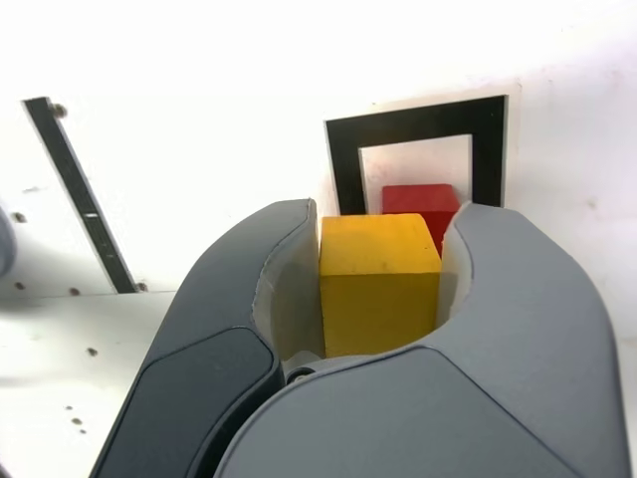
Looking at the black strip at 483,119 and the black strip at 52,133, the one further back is the black strip at 52,133.
